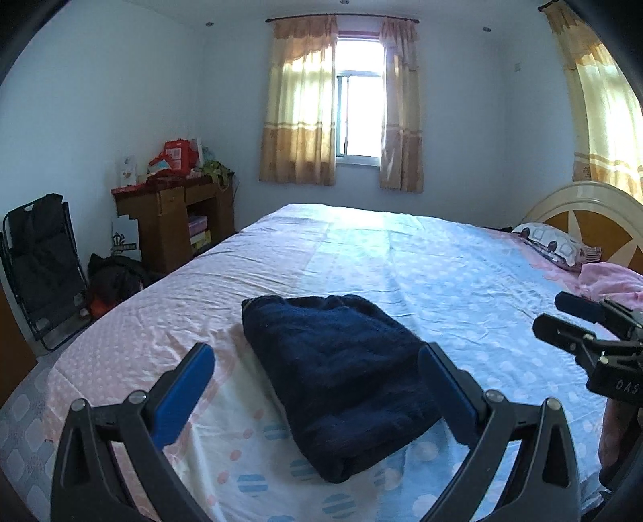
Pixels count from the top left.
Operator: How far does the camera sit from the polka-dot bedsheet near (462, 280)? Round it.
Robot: 0.6 m
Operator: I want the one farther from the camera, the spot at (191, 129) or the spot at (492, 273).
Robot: the spot at (191, 129)
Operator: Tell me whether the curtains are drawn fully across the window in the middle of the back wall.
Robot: No, they are parted, leaving the middle of the window uncovered.
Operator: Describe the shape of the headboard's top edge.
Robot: curved, like an arch
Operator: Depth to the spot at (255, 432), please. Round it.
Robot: 0.2 m
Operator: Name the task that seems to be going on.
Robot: folding dark blue fabric
